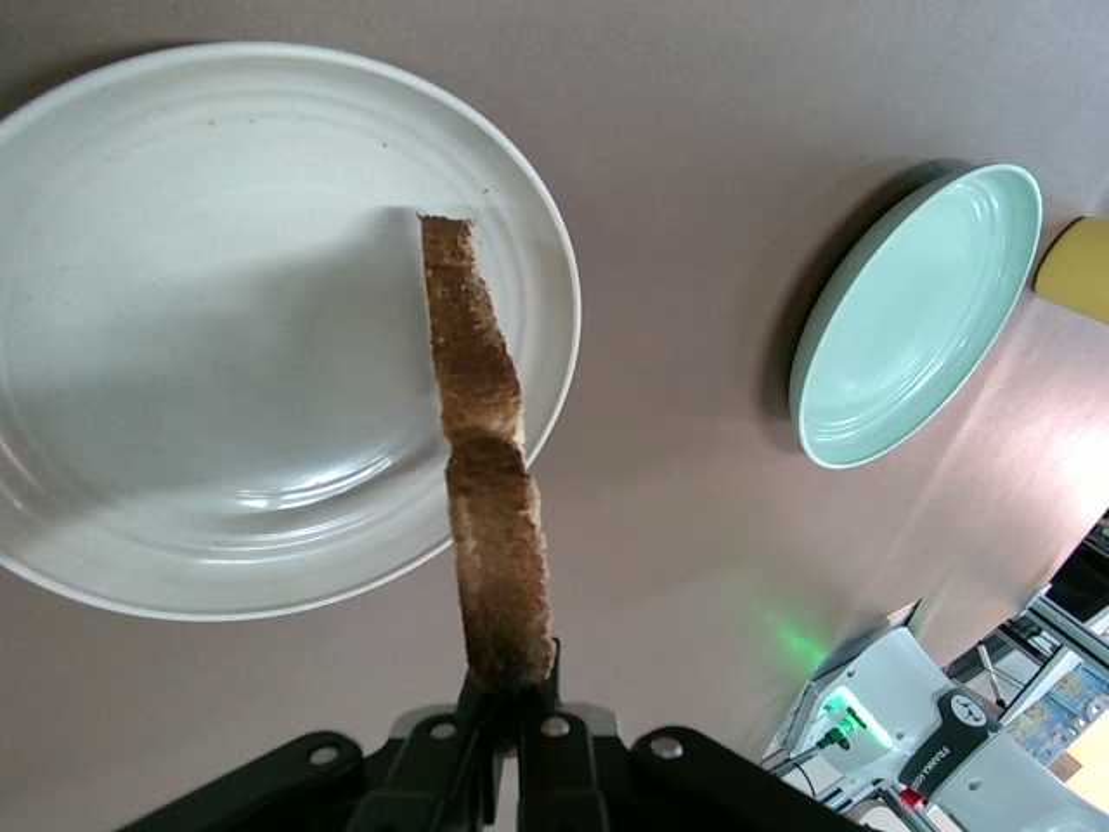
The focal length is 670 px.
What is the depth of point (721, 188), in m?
0.292
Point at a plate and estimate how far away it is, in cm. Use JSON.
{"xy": [191, 312], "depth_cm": 19.4}
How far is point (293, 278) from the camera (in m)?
0.205
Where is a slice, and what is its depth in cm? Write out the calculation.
Location: (486, 505)
Opposite edges: (449, 456), (523, 447)
Apparent size = √((523 - 449)² + (456 - 447)²) = 75 px
Physical size ≈ 1.5 cm
Depth = focal length · physical size / apparent size = 670 · 1.5 / 75 = 13.4 cm
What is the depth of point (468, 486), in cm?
12.8
